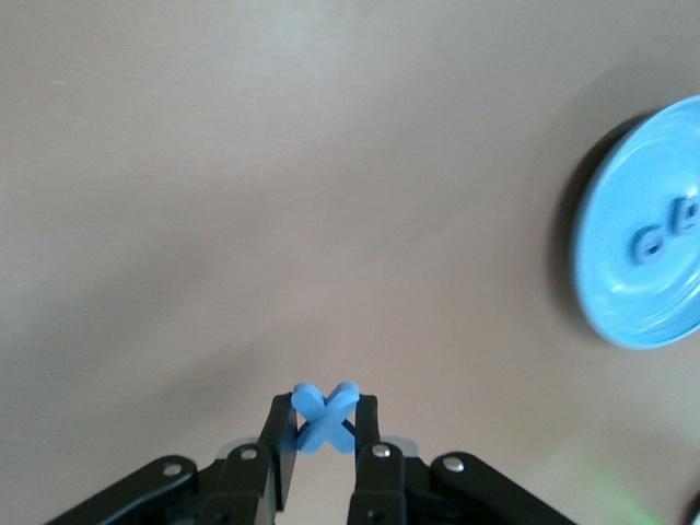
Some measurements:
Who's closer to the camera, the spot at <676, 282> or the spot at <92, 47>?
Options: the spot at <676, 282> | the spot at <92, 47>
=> the spot at <92, 47>
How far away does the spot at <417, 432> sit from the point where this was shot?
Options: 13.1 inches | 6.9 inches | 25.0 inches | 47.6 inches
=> 13.1 inches
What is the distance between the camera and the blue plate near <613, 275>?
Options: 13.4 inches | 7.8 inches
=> 13.4 inches
